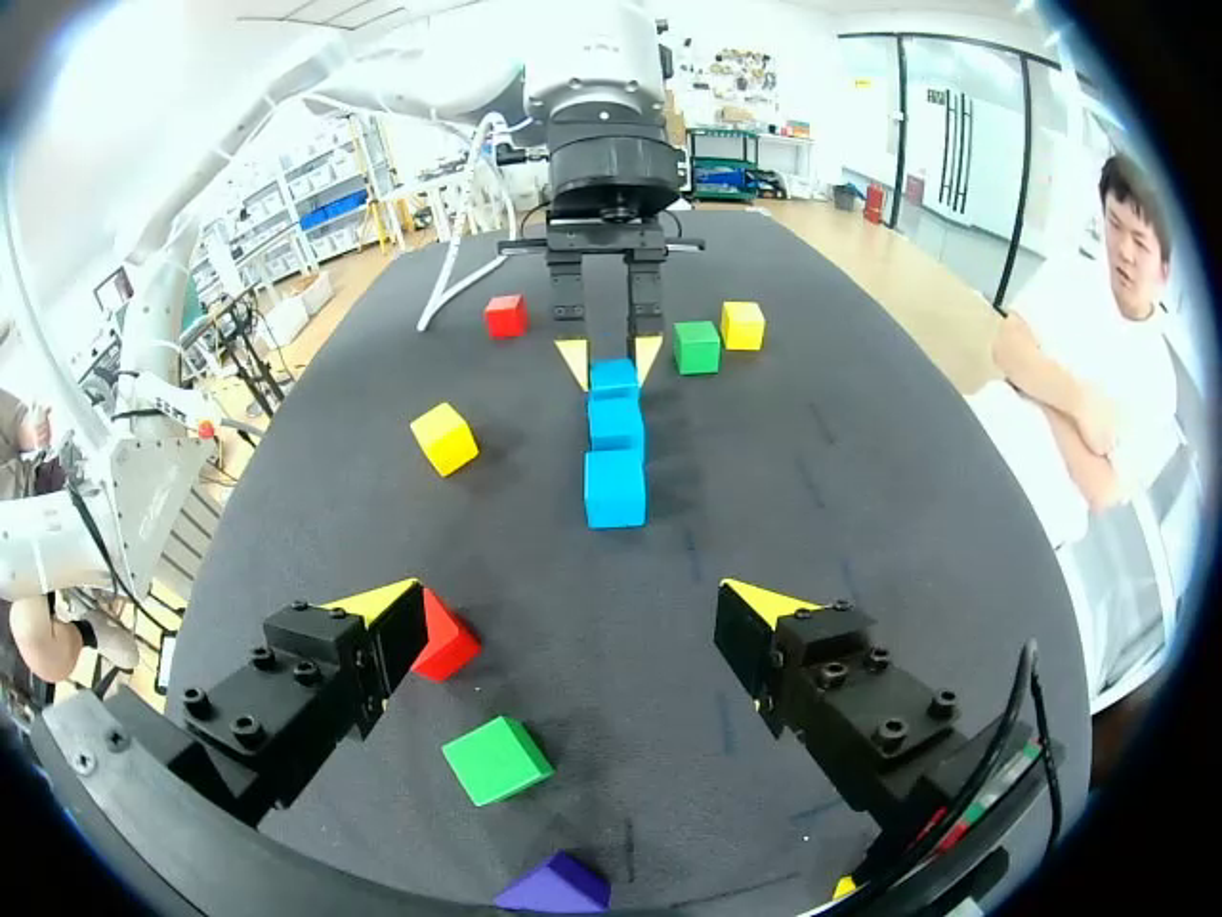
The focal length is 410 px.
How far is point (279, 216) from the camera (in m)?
3.093
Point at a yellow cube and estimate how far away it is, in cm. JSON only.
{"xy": [443, 434], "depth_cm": 23.9}
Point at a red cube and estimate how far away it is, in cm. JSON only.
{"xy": [506, 310], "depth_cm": 34.6}
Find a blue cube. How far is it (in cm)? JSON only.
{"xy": [613, 472], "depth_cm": 20.4}
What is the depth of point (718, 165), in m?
3.150
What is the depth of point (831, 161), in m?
3.159
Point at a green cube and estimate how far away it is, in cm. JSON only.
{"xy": [697, 344], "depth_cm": 28.0}
